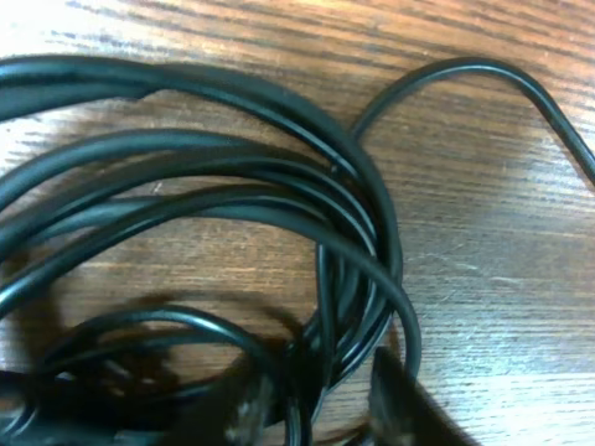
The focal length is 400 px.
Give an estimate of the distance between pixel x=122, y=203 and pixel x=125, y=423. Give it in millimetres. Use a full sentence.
As the crow flies, pixel x=122, y=203 to pixel x=125, y=423 is 51 millimetres.
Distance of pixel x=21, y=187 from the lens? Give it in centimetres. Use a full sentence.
Pixel x=21, y=187 appears at a camera distance of 7.7 centimetres.
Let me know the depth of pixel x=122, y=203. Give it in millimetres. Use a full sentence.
From the viewpoint of this photo, pixel x=122, y=203 is 79 millimetres away.
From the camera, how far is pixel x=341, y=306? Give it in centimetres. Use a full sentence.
The depth of pixel x=341, y=306 is 9.8 centimetres.
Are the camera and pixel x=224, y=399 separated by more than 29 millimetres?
yes
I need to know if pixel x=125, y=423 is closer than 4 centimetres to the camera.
no
